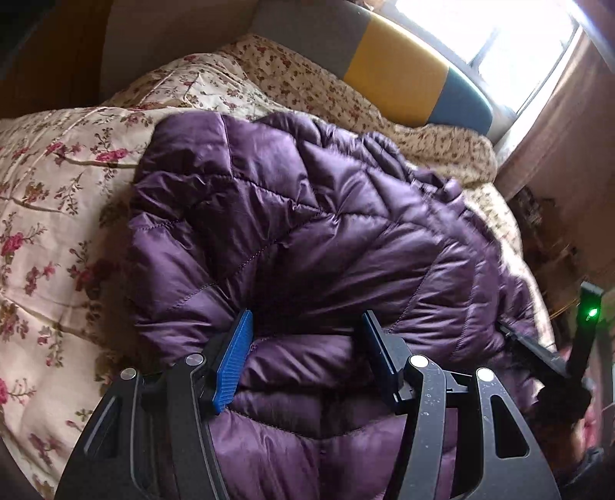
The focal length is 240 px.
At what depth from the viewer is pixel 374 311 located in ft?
0.39

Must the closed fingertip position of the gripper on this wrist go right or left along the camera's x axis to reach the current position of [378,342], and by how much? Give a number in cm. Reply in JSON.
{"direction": "right", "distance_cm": 3.0}

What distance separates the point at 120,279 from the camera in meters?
0.10

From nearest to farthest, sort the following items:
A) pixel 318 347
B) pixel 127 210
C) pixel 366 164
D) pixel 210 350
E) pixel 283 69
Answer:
pixel 210 350 → pixel 318 347 → pixel 127 210 → pixel 366 164 → pixel 283 69

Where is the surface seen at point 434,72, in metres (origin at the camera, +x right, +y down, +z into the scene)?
(0.497, -0.721, 0.610)

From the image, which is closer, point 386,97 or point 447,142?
point 386,97

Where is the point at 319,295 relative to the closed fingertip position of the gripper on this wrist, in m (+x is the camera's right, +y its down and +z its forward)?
(0.007, -0.015, -0.011)

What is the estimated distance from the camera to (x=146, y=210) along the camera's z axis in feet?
0.33

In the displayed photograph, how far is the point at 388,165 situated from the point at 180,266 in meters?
0.24

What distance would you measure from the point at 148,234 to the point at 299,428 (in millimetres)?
114

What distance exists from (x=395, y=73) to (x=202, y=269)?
0.91 metres

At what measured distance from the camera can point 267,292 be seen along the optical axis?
11.8cm

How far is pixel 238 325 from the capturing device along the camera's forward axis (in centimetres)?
9.7

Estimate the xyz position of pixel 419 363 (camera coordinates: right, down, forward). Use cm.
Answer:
(3.9, 3.7, 7.1)

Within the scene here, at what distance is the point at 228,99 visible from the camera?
0.37 metres

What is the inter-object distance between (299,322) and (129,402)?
0.09 metres

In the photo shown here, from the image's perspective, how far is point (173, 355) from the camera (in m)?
0.08

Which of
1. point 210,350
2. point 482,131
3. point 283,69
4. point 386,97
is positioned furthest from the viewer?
point 482,131

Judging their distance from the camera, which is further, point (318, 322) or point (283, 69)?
point (283, 69)

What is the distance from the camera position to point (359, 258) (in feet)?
0.41

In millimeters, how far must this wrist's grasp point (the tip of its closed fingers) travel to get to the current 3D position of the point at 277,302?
23

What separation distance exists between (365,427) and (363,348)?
4.3 cm

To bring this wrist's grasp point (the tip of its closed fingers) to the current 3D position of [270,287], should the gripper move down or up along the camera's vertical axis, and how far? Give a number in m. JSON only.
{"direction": "up", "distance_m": 0.020}

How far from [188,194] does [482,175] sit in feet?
3.83

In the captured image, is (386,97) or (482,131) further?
(482,131)

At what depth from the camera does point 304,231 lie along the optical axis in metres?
0.12

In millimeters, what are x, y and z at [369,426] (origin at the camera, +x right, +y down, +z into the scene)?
(31, 86, 95)
